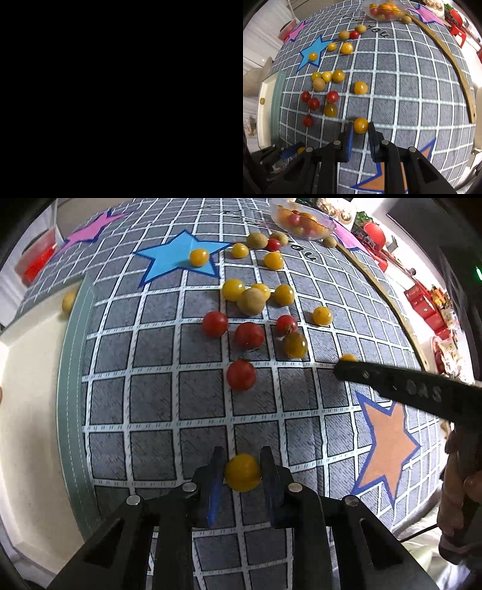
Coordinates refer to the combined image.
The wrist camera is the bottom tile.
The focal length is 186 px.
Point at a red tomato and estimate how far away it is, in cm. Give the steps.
Location: (241, 375)
Endpoints: (241, 359), (241, 391)
Apparent size = 391 - 359 = 32 px
True size ≈ 2.3 cm
Distance from the camera = focal length * true size / apparent size = 186 * 2.3 / 32 = 13.4 cm
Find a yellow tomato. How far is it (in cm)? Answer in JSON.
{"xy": [242, 472], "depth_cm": 11.0}
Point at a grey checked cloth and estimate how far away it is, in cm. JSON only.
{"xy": [157, 408], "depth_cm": 12.6}
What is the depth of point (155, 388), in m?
0.13
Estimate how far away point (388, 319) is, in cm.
21.3
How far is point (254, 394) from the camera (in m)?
0.14
